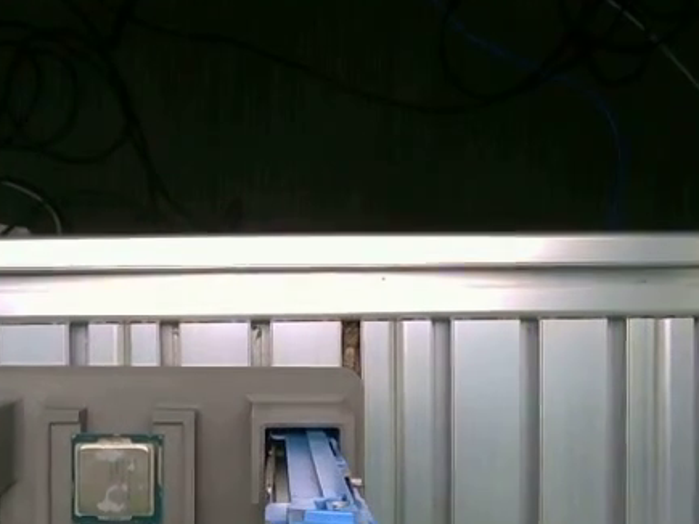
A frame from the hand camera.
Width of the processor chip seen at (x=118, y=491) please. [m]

I'd estimate 0.035 m.

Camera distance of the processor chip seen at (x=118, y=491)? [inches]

Looks like 10.2 in.

